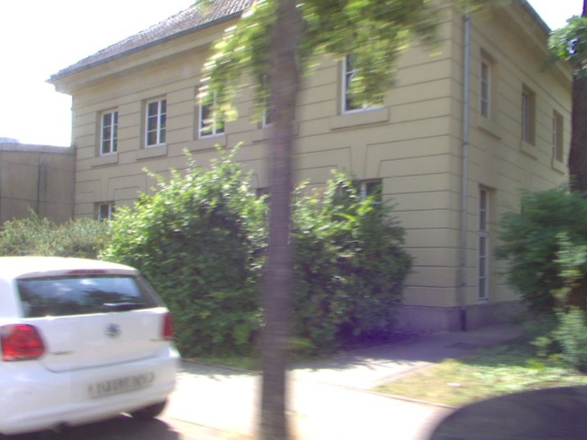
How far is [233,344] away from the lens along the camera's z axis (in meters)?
8.62

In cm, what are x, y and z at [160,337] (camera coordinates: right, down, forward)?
(-111, 94, 481)

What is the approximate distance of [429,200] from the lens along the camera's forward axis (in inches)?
495

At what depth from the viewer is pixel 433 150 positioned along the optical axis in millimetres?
12599

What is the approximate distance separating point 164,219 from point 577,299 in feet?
22.6

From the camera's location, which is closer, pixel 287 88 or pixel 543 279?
pixel 287 88

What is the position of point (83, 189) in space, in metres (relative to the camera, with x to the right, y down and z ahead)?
(-7.60, -1.07, 21.06)

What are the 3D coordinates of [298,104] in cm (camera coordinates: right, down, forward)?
(3, -67, 353)

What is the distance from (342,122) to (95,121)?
10.7 metres

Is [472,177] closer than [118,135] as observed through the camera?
Yes

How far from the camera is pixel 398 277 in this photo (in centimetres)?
1064

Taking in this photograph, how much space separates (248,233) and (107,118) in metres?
14.6

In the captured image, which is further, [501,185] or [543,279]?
[501,185]

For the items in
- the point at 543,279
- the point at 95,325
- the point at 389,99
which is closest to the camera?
the point at 95,325

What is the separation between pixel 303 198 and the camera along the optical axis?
3710mm

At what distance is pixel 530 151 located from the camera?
16769mm

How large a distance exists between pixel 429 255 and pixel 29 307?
967cm

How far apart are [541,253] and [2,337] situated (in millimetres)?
7315

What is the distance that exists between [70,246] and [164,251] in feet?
11.8

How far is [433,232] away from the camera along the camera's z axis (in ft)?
40.9

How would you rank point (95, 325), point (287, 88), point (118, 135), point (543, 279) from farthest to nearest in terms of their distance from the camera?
point (118, 135) > point (543, 279) > point (95, 325) > point (287, 88)

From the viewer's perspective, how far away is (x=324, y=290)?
383 inches

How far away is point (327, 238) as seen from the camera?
977 centimetres
